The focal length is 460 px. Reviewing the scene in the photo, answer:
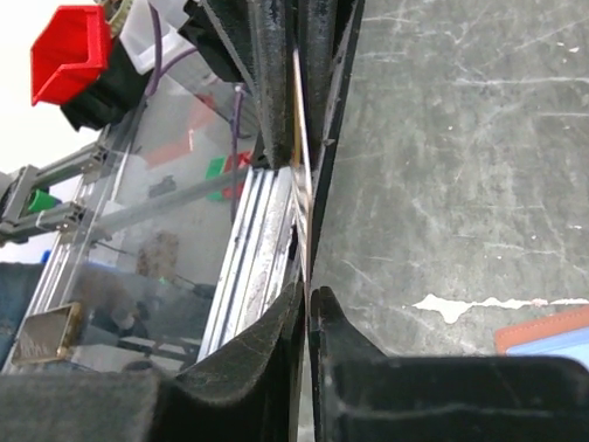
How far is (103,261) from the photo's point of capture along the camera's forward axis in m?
0.71

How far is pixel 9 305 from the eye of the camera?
3.215 feet

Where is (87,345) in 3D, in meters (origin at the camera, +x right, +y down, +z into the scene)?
(-0.277, 0.167, 0.627)

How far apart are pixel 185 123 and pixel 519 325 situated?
58.6cm

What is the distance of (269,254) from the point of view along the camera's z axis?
0.45 m

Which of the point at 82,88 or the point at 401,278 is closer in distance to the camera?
the point at 401,278

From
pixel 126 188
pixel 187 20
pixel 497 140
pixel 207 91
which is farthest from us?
pixel 126 188

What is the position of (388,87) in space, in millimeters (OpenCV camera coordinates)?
(91, -129, 442)

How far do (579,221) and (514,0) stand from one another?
8.61 inches

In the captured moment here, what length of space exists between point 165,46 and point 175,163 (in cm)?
22.9

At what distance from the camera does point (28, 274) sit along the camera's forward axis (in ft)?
3.28

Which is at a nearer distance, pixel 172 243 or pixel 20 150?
pixel 172 243

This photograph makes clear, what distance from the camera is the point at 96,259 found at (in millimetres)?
724

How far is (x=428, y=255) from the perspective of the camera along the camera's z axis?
334 millimetres

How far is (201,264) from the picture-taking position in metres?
0.53

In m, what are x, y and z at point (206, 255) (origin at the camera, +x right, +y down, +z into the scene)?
(-0.100, 0.040, 0.533)

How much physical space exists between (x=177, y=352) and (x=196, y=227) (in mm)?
155

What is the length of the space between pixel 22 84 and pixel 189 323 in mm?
2136

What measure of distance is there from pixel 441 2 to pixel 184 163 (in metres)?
0.40

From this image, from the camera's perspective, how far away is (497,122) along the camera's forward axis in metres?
0.34

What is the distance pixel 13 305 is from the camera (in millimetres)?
978

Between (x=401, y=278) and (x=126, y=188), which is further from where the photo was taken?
(x=126, y=188)

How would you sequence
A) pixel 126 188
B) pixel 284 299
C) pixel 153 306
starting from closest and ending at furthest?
pixel 284 299, pixel 153 306, pixel 126 188
